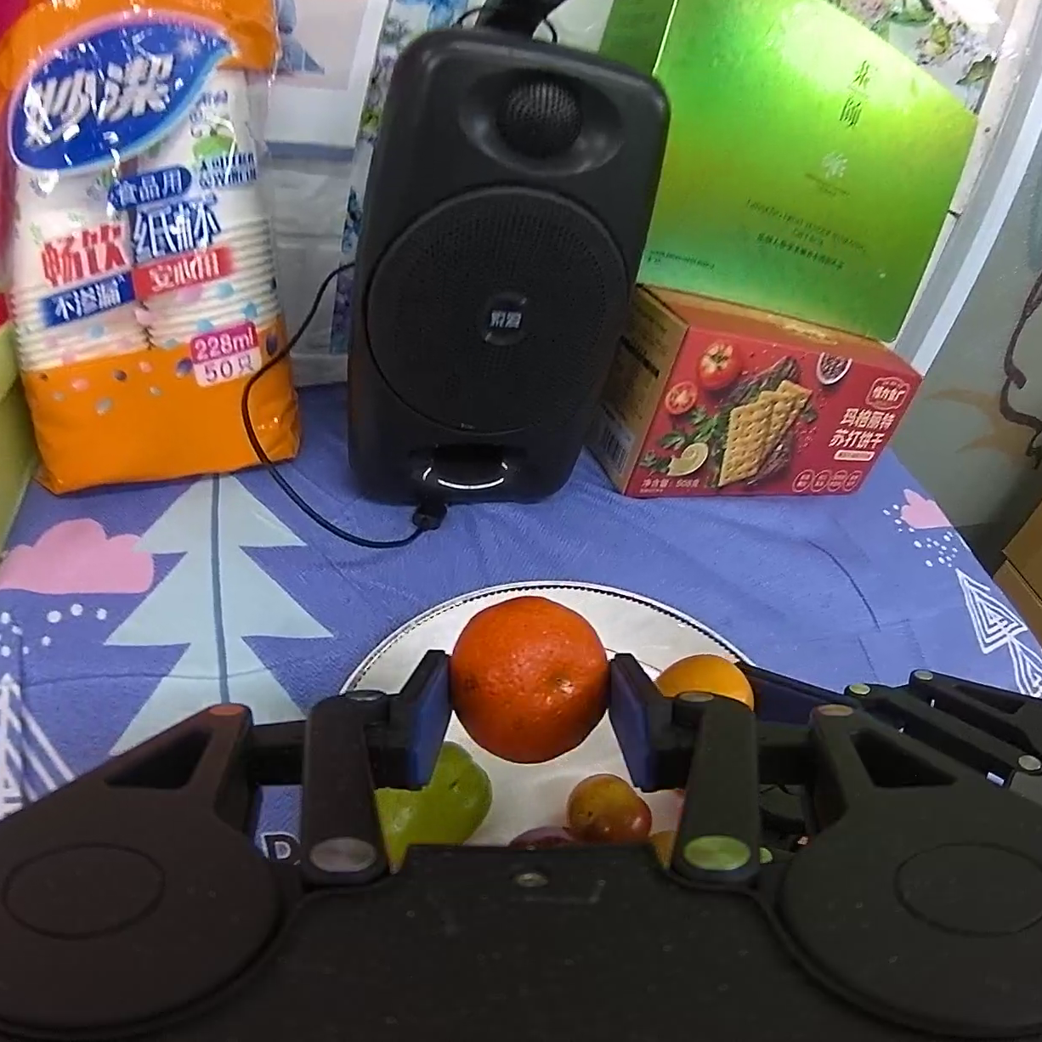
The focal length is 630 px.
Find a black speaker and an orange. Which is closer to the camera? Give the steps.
Black speaker: at (516, 161), depth ≈ 21.8 cm
Orange: at (525, 667), depth ≈ 13.3 cm
Compare the depths: 13.3 < 21.8
Closer: orange
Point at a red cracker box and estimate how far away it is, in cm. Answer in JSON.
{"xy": [724, 399], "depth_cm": 33.1}
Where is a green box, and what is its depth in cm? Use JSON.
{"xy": [813, 154], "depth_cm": 29.7}
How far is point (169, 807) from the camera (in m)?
0.06
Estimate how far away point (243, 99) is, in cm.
21.9
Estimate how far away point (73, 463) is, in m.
0.24
